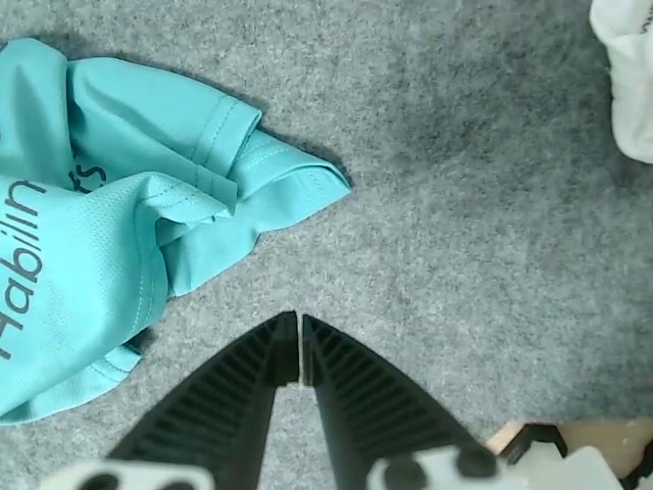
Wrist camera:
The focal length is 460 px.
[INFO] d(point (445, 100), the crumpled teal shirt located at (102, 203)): 12.7 cm
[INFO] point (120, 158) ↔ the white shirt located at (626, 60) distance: 18.9 cm
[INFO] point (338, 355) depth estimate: 11.4 cm
